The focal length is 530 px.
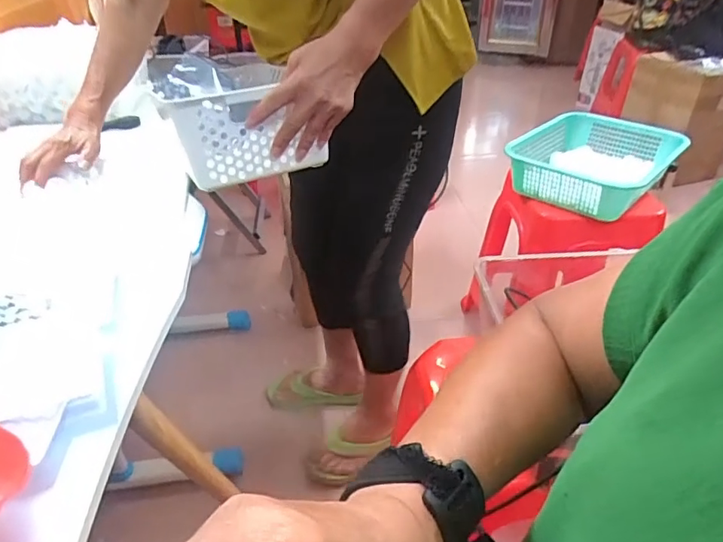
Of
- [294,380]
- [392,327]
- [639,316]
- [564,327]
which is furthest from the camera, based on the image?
[294,380]

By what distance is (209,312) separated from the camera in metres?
1.55

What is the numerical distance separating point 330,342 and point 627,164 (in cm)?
88.4

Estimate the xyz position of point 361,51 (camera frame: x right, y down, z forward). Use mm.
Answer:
(0, -258, 623)

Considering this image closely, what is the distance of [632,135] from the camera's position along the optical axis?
54.08 inches

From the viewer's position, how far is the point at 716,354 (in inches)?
7.91

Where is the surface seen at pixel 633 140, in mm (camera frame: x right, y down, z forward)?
(698, -336, 1362)

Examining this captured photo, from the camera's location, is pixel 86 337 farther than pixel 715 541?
Yes

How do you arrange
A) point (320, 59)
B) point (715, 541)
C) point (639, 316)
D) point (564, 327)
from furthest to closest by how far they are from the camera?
point (320, 59)
point (564, 327)
point (639, 316)
point (715, 541)

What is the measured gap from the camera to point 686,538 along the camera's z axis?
0.18 metres

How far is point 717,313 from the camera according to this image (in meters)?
0.21

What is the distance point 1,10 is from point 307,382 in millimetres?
1035

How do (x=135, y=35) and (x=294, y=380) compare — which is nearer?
(x=135, y=35)

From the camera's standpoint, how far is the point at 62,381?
0.41 metres

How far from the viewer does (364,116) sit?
0.70 meters

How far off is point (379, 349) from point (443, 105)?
47.1 centimetres

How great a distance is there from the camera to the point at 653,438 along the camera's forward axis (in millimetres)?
204

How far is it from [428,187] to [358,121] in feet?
0.79

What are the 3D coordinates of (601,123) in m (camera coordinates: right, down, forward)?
(0.636, -0.392, 1.403)

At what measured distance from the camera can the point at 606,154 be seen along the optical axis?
4.470 feet

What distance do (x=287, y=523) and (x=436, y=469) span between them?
3.58 inches

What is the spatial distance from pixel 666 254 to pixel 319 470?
0.98m
